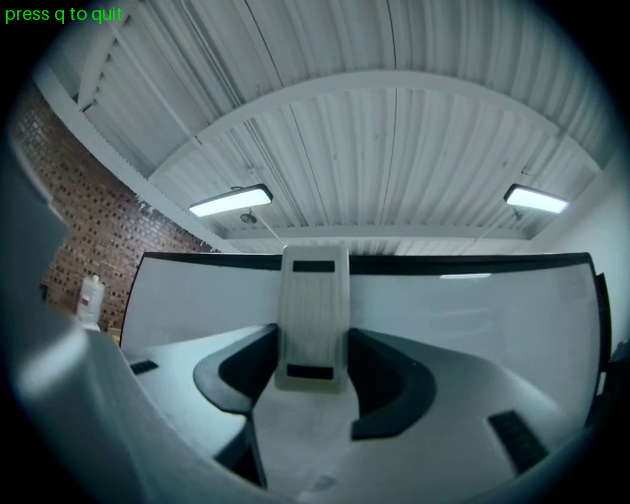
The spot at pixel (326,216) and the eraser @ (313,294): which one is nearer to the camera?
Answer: Going with the eraser @ (313,294).
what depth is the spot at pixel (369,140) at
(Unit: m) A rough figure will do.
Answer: Its depth is about 1.03 meters.
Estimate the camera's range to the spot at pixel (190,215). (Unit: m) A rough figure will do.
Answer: It's 2.16 meters away.
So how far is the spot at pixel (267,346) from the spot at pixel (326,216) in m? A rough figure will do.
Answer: That's roughly 2.06 meters.
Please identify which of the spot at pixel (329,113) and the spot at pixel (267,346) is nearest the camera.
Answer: Should be the spot at pixel (267,346).
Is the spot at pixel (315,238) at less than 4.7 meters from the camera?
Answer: Yep.
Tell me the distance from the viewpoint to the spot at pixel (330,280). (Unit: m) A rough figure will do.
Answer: That's 0.10 meters.
